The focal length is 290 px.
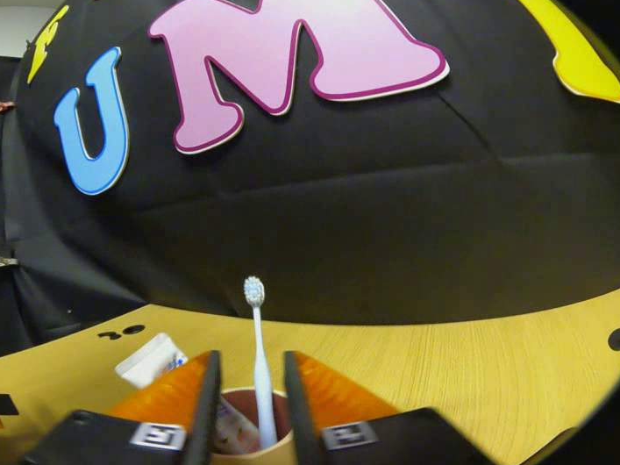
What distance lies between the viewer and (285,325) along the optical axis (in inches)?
17.17

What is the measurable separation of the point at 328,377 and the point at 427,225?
0.238m

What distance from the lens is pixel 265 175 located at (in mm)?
336

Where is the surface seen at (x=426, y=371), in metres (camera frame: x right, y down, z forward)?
(0.132, 0.162, 0.247)

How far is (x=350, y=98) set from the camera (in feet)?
0.881

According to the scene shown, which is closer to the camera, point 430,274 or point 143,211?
point 430,274

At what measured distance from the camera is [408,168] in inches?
11.02

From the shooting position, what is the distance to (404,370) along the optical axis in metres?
0.260

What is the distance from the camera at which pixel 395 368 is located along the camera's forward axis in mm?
270

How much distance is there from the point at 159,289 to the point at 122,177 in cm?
29.7

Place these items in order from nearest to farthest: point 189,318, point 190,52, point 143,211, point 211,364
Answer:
point 211,364, point 190,52, point 143,211, point 189,318

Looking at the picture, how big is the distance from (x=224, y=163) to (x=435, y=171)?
257mm

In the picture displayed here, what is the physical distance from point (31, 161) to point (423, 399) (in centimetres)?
111.3

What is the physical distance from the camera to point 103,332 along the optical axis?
47.2 cm

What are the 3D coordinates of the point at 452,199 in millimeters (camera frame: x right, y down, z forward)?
(156, -38, 275)

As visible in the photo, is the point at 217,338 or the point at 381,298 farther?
the point at 217,338

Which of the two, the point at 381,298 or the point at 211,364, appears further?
the point at 381,298

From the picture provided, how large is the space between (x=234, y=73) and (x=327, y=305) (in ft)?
1.238

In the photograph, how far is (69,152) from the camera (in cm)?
44.6

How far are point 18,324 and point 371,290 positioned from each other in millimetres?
1036

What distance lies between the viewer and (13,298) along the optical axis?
19.56 inches

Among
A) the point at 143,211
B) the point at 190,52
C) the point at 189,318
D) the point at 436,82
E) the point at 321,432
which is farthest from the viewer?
the point at 189,318

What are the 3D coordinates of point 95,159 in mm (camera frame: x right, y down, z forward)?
(-419, -171, 425)
